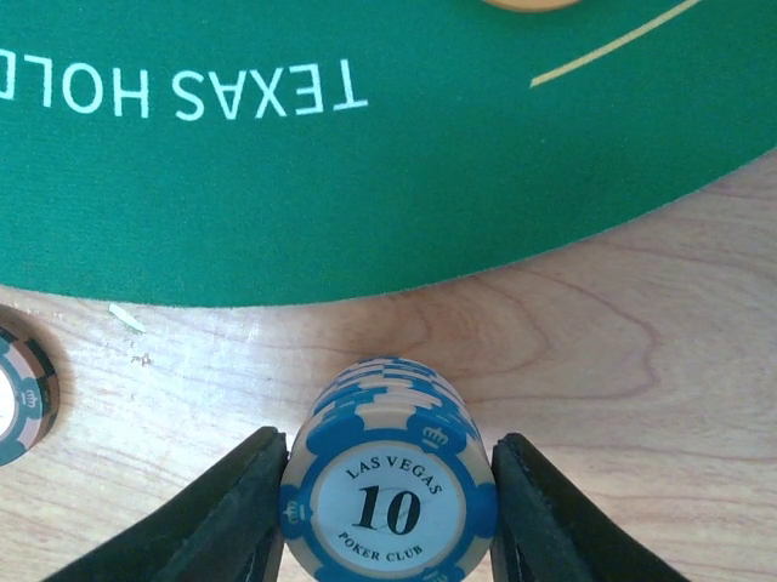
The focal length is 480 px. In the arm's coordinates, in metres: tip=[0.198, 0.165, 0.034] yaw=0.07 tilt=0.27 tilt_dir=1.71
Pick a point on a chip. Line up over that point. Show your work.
Chip: pixel (28, 376)
Going straight down, the gripper lands at: (394, 458)
Offset right in the image ~ -0.090 m
Offset up in the image ~ 0.009 m
Image right, in the arm's axes = (cos(yaw), sin(yaw)) = (cos(0.07), sin(0.07)) = (0.998, 0.070)
Image up, in the arm's axes = (-sin(yaw), cos(yaw)) = (-0.070, 0.998)
Move = offset right * image right + offset up * image up = -0.090 * (0.998, 0.070) + 0.009 * (-0.070, 0.998) = (-0.090, 0.003) m
New position = tip + move = (0.198, 0.165) + (-0.090, 0.003) = (0.108, 0.168) m
Distance to move = sqrt((-0.090)**2 + 0.003**2) = 0.090 m
Lined up to begin with (within 0.02 m)? 0.090 >= 0.02, so no
